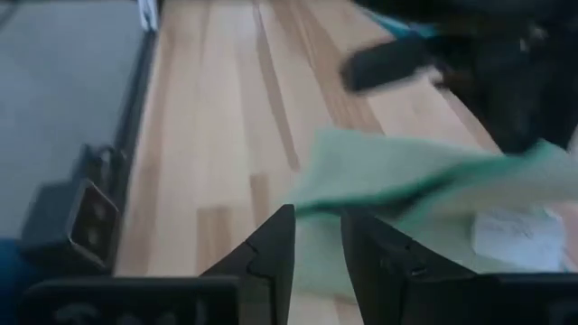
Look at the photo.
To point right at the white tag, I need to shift 16.0 centimetres to the right and 7.3 centimetres down.
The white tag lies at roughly 21.8 centimetres from the camera.
